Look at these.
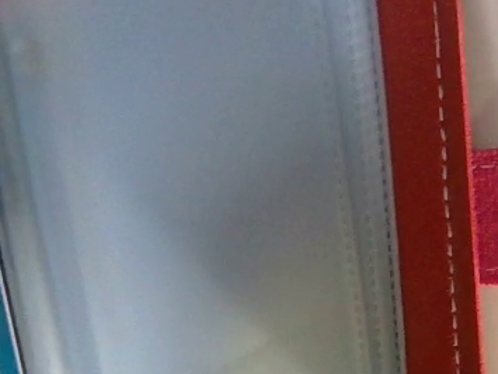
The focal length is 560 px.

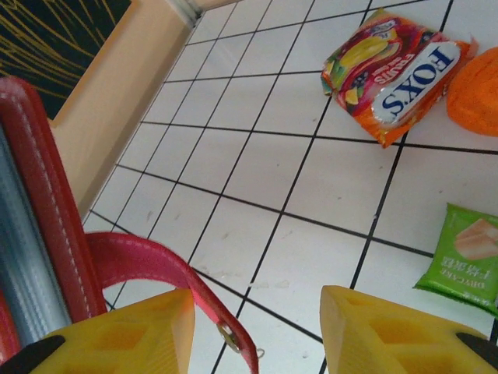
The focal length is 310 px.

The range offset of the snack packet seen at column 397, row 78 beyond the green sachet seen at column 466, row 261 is 7.0 centimetres.
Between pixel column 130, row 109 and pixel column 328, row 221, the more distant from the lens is pixel column 130, row 109.
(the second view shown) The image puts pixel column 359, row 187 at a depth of 30.7 centimetres.
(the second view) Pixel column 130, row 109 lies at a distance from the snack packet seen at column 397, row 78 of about 57.4 centimetres.
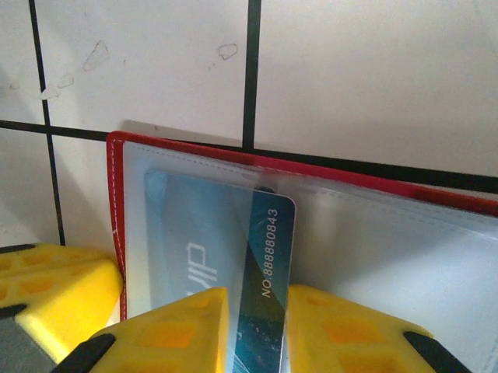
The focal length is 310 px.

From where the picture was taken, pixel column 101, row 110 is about 11.9 centimetres away.
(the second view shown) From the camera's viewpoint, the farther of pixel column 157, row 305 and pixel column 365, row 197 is pixel column 365, row 197.
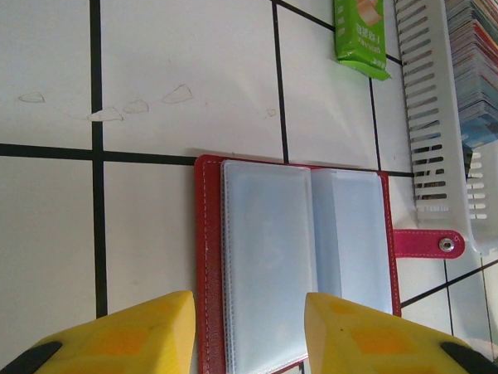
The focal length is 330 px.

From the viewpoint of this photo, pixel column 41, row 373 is 5.4 centimetres away.
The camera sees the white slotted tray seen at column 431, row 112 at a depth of 26.0 centimetres.
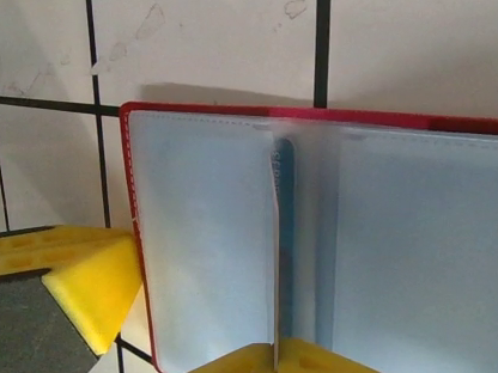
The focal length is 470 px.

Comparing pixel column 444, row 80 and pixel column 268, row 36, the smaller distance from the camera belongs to pixel column 444, row 80.
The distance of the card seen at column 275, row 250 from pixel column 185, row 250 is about 3.6 centimetres.
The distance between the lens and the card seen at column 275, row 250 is 12.1 centimetres.
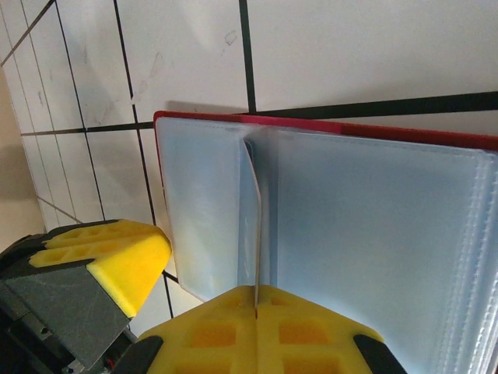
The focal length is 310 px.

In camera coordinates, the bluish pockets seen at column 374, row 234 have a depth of 8.7 centimetres.
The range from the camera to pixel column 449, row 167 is 7.1 centimetres.
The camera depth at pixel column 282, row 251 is 11.4 centimetres.
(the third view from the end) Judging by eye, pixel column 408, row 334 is 6.7 centimetres from the camera.
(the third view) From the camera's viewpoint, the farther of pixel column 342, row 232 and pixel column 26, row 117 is pixel column 26, row 117.
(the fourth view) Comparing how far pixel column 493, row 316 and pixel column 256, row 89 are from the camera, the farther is pixel column 493, row 316.
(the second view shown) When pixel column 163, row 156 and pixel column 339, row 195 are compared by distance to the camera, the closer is pixel column 339, row 195.
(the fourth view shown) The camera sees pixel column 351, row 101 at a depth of 23.1 centimetres.
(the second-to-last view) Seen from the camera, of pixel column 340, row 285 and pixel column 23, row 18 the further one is pixel column 23, row 18.
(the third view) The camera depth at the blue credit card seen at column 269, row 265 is 8.8 centimetres.
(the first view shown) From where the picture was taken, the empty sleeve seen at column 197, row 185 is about 9.4 centimetres away.
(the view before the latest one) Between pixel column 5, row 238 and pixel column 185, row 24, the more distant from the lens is pixel column 5, row 238.
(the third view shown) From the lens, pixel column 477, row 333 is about 7.0 centimetres away.
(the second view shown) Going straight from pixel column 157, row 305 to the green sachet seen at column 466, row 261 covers 23.1 centimetres.
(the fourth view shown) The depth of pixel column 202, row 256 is 13.7 centimetres.
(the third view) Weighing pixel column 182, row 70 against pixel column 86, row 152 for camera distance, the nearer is pixel column 182, row 70.
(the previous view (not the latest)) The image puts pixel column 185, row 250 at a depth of 14.6 centimetres.
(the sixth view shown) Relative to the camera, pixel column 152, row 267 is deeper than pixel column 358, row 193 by 7.1 centimetres.
